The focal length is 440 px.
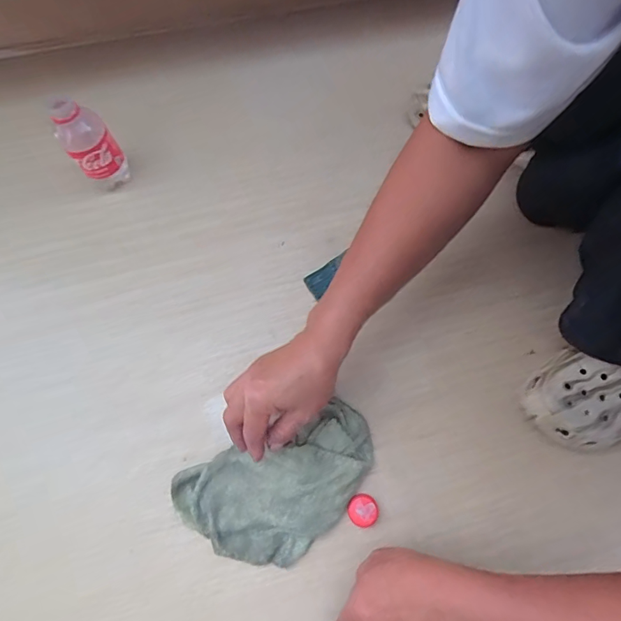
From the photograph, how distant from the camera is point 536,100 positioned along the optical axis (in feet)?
0.882

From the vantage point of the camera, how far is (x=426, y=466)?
0.446 meters

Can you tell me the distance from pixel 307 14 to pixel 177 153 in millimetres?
285

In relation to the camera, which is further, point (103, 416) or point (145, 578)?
point (103, 416)

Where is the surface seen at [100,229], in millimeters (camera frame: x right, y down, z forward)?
(-259, -99, 537)

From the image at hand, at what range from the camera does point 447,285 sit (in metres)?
0.503

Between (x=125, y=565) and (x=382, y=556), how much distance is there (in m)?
0.254

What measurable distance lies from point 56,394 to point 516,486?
1.623 feet

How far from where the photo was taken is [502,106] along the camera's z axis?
277mm

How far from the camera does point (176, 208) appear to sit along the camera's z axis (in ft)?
1.804

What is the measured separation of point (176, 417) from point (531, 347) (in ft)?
1.296

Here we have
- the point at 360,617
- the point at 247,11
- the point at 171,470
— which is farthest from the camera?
the point at 247,11

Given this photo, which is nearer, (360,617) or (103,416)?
(360,617)

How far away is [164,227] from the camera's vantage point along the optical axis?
1.762ft

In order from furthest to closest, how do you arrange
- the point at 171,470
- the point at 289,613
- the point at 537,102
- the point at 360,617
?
the point at 171,470
the point at 289,613
the point at 360,617
the point at 537,102

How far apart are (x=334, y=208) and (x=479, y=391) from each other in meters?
0.274

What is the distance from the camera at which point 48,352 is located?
0.491 metres

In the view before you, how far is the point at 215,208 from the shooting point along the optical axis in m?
0.543

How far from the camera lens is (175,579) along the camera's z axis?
422 millimetres

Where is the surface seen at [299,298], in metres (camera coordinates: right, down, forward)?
(-0.013, -0.014, 0.505)

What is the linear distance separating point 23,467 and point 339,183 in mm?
477

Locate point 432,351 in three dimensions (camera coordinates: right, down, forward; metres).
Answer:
(0.135, 0.046, 0.482)

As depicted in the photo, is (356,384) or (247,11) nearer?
(356,384)
